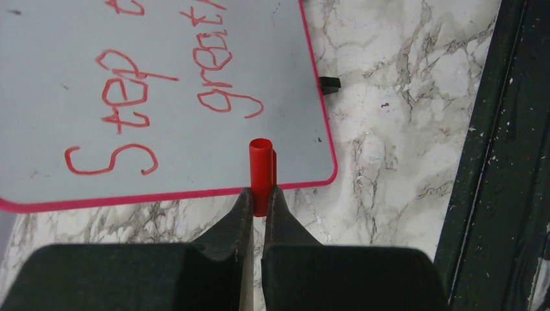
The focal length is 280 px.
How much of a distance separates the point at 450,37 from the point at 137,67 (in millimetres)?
344

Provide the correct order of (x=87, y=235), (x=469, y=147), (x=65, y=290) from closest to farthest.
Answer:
(x=65, y=290) → (x=469, y=147) → (x=87, y=235)

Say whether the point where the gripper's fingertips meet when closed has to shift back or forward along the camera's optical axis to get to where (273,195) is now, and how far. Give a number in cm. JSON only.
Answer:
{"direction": "back", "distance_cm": 2.2}

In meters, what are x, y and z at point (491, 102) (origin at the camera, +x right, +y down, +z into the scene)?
(0.235, -0.062, 0.305)

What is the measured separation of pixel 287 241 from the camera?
79 mm

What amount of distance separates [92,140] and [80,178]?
1.11 inches

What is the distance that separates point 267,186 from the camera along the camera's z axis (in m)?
0.135

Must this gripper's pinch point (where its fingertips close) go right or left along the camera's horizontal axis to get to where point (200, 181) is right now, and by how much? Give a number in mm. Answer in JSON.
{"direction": "left", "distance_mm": 57}

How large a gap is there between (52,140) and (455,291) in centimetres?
38.5

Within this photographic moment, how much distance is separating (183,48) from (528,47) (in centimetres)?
36.1

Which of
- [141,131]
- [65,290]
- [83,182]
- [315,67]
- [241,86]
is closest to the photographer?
[65,290]

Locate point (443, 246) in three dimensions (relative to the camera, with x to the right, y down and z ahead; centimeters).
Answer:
(18.0, 9.5, 30.0)

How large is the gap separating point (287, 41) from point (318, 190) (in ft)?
0.615

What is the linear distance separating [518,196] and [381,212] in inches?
5.32

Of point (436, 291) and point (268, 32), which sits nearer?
point (436, 291)

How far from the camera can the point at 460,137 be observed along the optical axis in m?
0.311

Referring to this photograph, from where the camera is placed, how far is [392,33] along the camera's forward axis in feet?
1.163

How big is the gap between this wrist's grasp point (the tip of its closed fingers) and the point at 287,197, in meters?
0.222

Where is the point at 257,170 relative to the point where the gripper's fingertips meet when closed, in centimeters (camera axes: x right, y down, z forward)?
(-0.2, -1.4, -1.9)

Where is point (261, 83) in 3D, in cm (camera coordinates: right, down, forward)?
(-1.7, -8.0, 29.9)

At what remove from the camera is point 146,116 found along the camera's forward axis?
22.6 centimetres

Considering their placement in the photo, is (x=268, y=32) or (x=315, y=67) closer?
(x=268, y=32)

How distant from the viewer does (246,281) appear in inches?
2.52

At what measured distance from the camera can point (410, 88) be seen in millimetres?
337

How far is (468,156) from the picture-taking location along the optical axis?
30.5 centimetres

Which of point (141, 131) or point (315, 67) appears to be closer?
point (141, 131)

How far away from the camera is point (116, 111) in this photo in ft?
0.706
